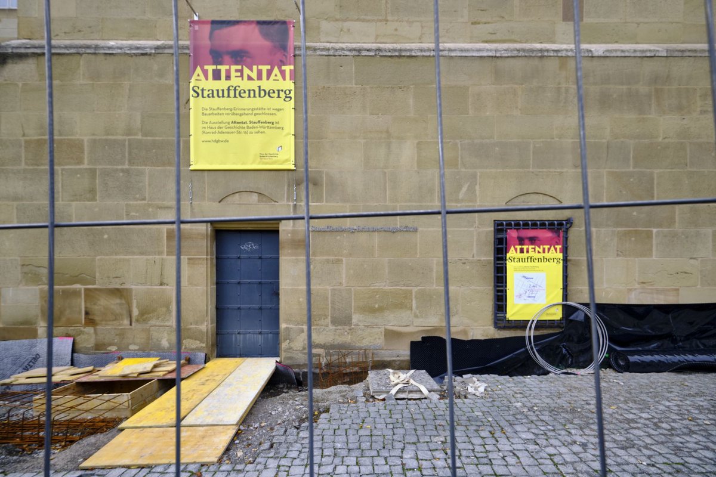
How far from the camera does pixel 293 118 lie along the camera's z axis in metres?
5.66

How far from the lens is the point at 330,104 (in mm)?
5742

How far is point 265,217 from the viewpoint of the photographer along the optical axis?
6.98 ft

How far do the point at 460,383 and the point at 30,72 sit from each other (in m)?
7.88

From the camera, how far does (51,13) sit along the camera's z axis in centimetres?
571

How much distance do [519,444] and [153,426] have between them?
368 centimetres

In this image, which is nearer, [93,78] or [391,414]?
[391,414]

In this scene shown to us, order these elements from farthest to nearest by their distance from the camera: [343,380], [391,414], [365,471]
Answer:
[343,380]
[391,414]
[365,471]

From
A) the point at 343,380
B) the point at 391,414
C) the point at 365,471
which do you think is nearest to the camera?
the point at 365,471

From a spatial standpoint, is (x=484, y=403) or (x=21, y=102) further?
(x=21, y=102)

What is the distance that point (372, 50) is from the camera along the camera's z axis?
18.6 ft

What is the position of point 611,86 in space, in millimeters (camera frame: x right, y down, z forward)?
(3974, -2386, 5777)

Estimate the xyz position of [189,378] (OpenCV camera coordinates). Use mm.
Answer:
(-2326, 1939, 5094)

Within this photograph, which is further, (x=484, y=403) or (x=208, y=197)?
(x=208, y=197)

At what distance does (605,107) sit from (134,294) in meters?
7.88

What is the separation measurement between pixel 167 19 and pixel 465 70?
4.65 meters

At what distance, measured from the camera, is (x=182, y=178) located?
5.55 meters

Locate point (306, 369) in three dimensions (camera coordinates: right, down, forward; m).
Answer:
(-0.80, 2.04, 5.71)

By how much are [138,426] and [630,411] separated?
17.7 ft

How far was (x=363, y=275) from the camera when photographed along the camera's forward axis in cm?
575

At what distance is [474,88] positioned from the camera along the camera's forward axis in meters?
5.74

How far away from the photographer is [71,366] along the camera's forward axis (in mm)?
5410

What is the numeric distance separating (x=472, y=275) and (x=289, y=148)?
347cm
